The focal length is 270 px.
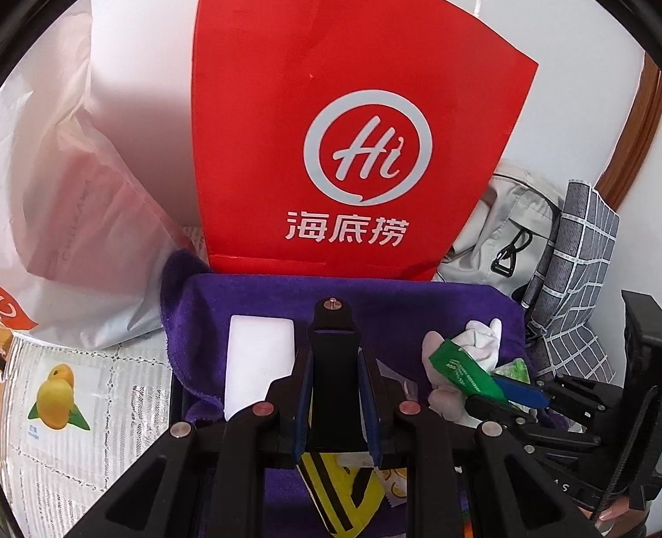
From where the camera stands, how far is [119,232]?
0.459 feet

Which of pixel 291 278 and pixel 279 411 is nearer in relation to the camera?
pixel 279 411

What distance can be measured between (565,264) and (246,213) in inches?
12.30

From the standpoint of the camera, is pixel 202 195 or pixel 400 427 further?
pixel 202 195

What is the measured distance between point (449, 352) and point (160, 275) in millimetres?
239

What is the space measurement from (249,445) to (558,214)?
1.149ft

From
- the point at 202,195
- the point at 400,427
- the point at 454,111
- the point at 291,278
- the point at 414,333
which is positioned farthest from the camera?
the point at 414,333

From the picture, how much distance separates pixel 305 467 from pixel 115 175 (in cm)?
20.9

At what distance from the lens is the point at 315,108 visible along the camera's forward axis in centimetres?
13.7

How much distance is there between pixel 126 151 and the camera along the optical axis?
0.705 feet

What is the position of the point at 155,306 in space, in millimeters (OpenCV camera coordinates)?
(-145, 28, 188)

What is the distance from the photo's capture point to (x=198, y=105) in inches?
4.83

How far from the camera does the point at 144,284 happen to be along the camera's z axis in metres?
0.176

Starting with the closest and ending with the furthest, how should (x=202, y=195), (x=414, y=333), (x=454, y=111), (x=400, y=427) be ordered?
(x=400, y=427), (x=454, y=111), (x=202, y=195), (x=414, y=333)

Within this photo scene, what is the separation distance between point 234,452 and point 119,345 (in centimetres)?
21.0

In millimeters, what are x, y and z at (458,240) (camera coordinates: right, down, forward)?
(139, -33, 275)

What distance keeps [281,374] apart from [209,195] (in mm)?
132

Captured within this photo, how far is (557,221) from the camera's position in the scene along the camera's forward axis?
0.229 m

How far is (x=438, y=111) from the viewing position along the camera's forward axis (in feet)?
0.471

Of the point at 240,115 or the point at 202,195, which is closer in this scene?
the point at 240,115

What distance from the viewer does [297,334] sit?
22.8 cm

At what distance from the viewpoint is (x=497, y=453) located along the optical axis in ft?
0.160

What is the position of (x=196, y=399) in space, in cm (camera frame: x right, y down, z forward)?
(-9.3, 8.8, 15.4)
